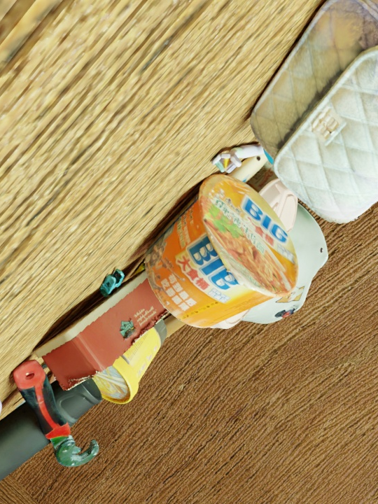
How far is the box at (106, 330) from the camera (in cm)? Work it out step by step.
Edge pixels: (52, 373), (156, 297)
Real size ≈ 14.9 cm
Size in the image = √((156 − 52)² + (373 − 297)²) = 129 px
Focal length ≈ 640 px
Distance = focal length × real size / size in the image = 640 × 14.9 / 129 = 73.9 cm
